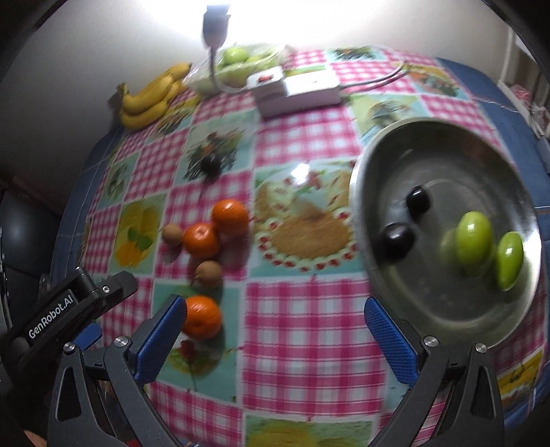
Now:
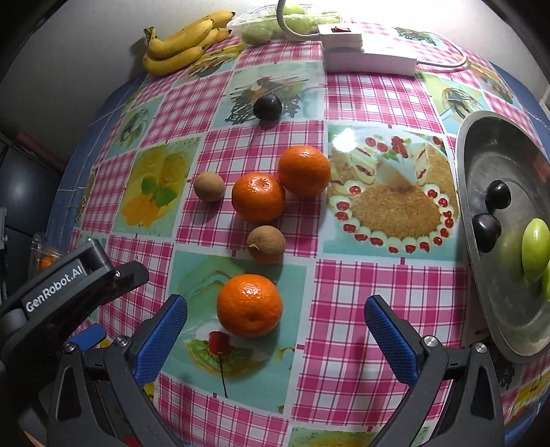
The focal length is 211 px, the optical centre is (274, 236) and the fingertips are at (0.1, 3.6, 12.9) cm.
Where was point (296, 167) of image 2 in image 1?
[221, 217]
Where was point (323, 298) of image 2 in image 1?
[252, 310]
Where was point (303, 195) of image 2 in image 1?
[233, 235]
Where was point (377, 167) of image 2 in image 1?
[293, 202]
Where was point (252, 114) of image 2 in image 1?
[201, 170]
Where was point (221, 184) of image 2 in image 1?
[180, 232]
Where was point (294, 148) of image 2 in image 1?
[222, 201]
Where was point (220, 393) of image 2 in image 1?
[192, 388]
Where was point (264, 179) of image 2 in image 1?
[202, 228]
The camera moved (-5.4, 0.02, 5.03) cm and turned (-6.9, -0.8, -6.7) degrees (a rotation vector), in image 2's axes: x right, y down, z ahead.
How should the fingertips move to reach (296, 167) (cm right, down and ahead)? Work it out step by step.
Match in image 1: (221, 217)
Lens distortion: small
Corrected for the turn = (221, 217) rotated by (6.9, 0.8, 6.7) degrees = (227, 185)
Shift in x = 227 − 296 = -69 px
Pixels from centre = 227 − 274 = -47 px
Depth = (focal length × move right − pixels from centre × move ahead) / shift = (211 × (-5.4) − (-47) × 5.03) / (-69) = (-1139.4 − (-236.41)) / (-69) = -902.99 / (-69) = 13.1 cm
Right of the camera ≈ 1.5 cm
Down from the camera ≈ -4.4 cm
From the fingertips = (right, down, depth) − fingertips = (1.5, -4.4, 13.1) − (0.1, 3.6, 12.9) = (1.4, -8.0, 0.2) cm
Between the fingers? no
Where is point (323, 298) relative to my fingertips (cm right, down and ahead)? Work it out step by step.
Match in image 1: (252, 310)
Lens distortion: small
Corrected for the turn = (252, 310) rotated by (6.9, 0.8, 6.7) degrees = (249, 280)
Shift in x = 249 − 323 = -74 px
Pixels from centre = 249 − 274 = -25 px
Depth = (focal length × move right − pixels from centre × move ahead) / shift = (211 × (-5.4) − (-25) × 5.03) / (-74) = (-1139.4 − (-125.75)) / (-74) = -1013.65 / (-74) = 13.7 cm
Right of the camera ≈ 3.3 cm
Down from the camera ≈ 4.2 cm
From the fingertips = (right, down, depth) − fingertips = (3.3, 4.2, 13.7) − (0.1, 3.6, 12.9) = (3.2, 0.6, 0.8) cm
Between the fingers? maybe
